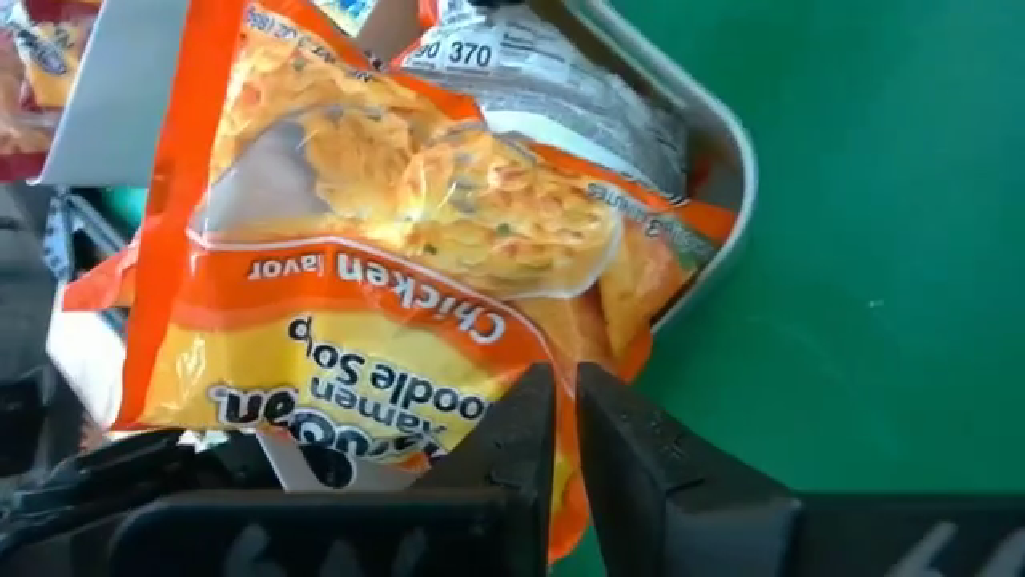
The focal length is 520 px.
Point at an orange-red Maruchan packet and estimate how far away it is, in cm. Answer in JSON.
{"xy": [386, 254], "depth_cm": 10.8}
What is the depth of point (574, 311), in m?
0.116
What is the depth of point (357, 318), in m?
0.111
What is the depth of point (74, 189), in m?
0.458
